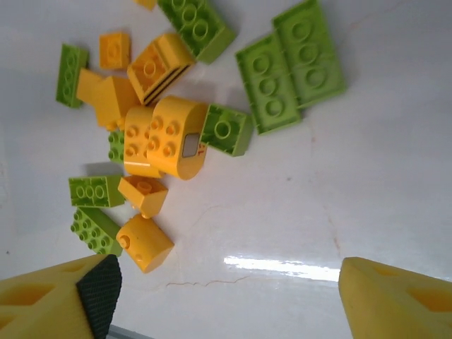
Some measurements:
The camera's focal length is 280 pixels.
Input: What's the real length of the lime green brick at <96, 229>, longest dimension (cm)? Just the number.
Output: 7
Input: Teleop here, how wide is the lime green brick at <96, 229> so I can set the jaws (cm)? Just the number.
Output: 4
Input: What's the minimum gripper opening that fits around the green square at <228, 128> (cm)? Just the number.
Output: 4
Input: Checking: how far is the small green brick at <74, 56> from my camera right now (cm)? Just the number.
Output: 29
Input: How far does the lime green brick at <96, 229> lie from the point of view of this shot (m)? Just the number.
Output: 0.29
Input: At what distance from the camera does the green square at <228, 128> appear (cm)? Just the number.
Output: 21
